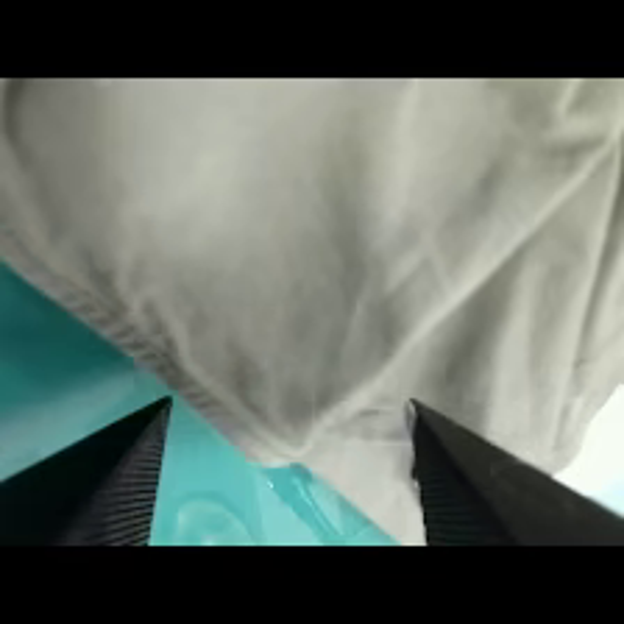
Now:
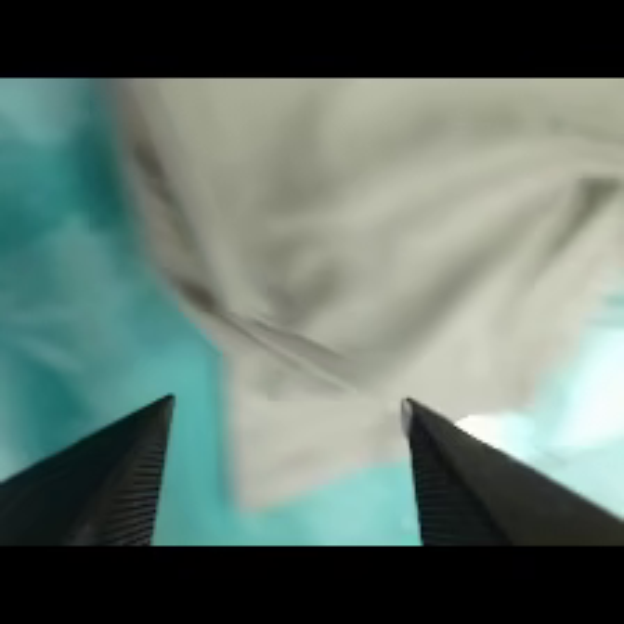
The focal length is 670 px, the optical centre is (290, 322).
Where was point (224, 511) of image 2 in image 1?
out of view
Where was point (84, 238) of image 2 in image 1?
out of view
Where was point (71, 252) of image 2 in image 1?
out of view
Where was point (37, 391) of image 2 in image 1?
out of view
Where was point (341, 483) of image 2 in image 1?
out of view
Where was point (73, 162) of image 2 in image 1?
out of view
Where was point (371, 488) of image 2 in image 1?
out of view
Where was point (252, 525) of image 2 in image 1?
out of view
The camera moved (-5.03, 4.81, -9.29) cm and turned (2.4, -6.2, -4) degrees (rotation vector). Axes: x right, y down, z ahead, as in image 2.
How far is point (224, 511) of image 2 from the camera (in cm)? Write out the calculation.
In image 1: out of view, so can't triangulate
Estimated depth ≈ 31.8 cm
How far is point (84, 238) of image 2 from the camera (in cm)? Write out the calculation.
In image 1: out of view, so can't triangulate
Estimated depth ≈ 24.3 cm
